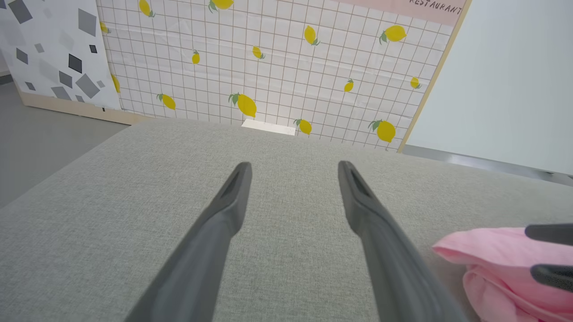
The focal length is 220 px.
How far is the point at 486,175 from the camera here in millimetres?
394

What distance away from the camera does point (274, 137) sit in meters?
0.40

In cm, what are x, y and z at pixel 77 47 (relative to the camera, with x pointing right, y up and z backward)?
(-80.5, 41.0, -81.2)

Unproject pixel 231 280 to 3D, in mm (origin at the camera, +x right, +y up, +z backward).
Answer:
(-43, -103, -174)

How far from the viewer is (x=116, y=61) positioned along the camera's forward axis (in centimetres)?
83.8

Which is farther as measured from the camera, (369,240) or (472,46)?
(472,46)

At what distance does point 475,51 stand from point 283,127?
32.62 inches

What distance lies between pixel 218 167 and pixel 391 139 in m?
0.82

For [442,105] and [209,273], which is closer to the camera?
[209,273]

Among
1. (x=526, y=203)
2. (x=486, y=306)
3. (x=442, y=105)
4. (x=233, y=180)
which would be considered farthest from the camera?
(x=442, y=105)

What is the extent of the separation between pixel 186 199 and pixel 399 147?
0.92m

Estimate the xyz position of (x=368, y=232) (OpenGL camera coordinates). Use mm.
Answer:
(28, -27, -73)

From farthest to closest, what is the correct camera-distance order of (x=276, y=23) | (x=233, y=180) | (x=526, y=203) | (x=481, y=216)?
(x=276, y=23) > (x=526, y=203) > (x=481, y=216) > (x=233, y=180)

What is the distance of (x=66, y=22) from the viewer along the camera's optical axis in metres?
0.76

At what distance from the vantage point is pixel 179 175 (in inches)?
10.63

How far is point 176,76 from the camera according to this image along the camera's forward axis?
853 millimetres

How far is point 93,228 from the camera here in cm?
19.7

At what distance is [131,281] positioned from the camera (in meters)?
0.16

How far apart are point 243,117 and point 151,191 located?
2.314 ft

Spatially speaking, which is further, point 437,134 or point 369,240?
point 437,134

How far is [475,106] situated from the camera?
0.95 m

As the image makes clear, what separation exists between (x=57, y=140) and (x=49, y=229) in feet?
3.12

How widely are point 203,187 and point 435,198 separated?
30.8cm
